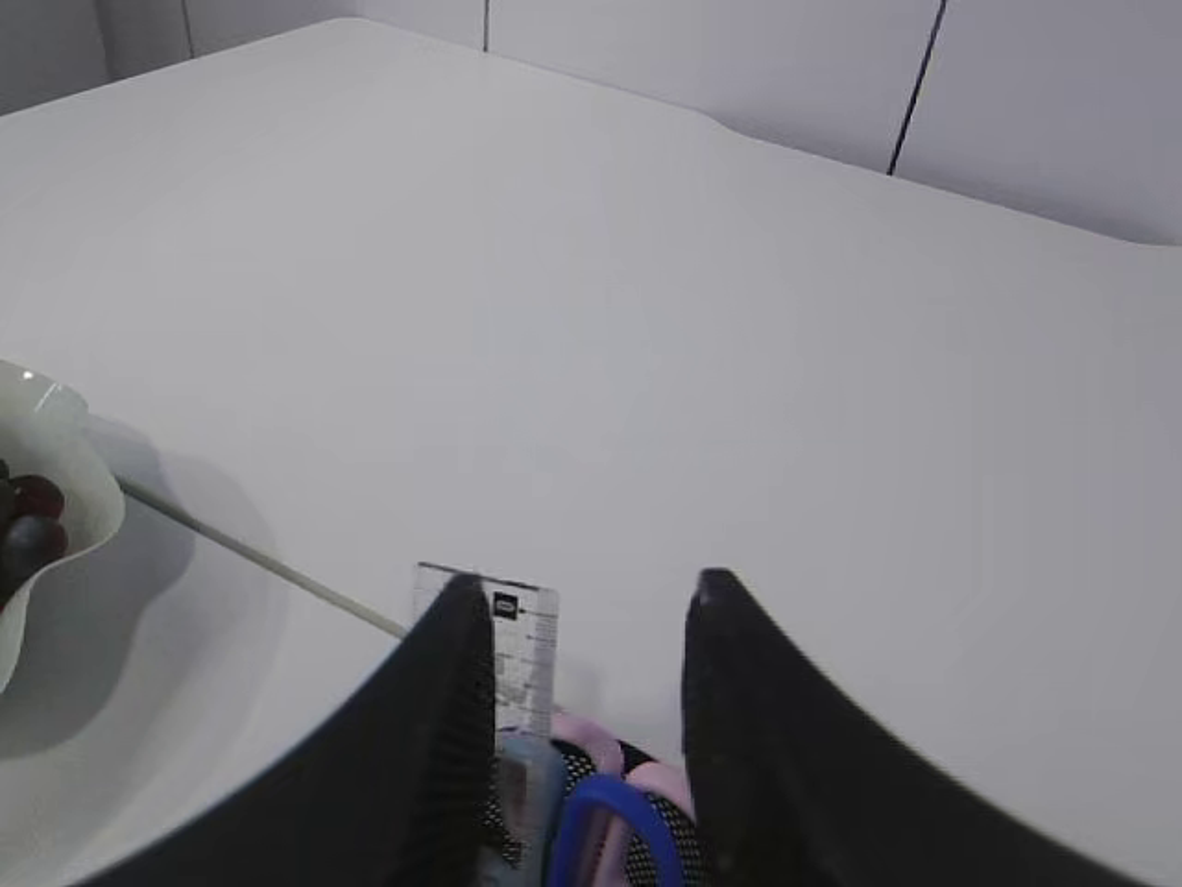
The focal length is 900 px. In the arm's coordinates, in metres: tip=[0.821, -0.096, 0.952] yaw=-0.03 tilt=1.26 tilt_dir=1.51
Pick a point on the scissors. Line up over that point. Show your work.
Scissors: at (603, 821)
Going straight down, the gripper lands at: (542, 859)
Gap right in the image ≈ 0.011 m
Gap up in the image ≈ 0.006 m
Image right, in the arm's axes = (cos(yaw), sin(yaw)) = (cos(-0.03), sin(-0.03)) = (1.000, -0.030)
Image up, in the arm's axes = (-sin(yaw), cos(yaw)) = (0.030, 1.000)
Move = gap right * image right + gap up * image up = 0.011 * (1.000, -0.030) + 0.006 * (0.030, 1.000) = (0.011, 0.006) m
Target = tip + move = (0.821, -0.096) + (0.011, 0.006) = (0.832, -0.090) m
Length of the move = sqrt(0.011^2 + 0.006^2) = 0.013 m
Already lined up (within 0.02 m)? 0.013 < 0.02, so yes
